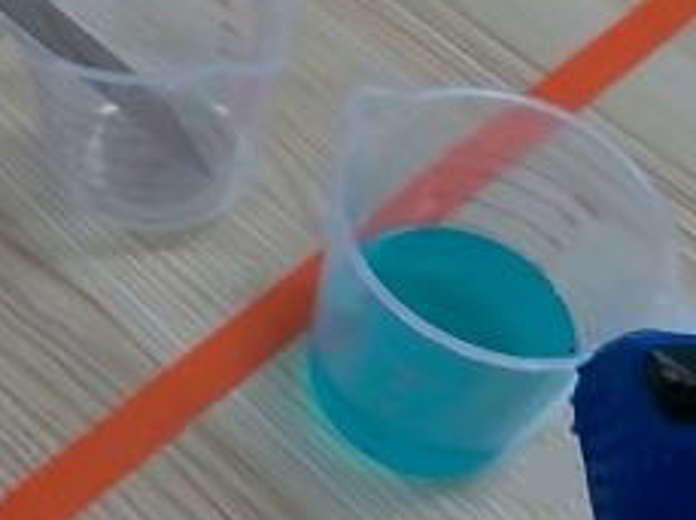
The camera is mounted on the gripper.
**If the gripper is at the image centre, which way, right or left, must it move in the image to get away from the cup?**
left

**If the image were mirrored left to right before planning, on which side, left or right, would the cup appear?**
left

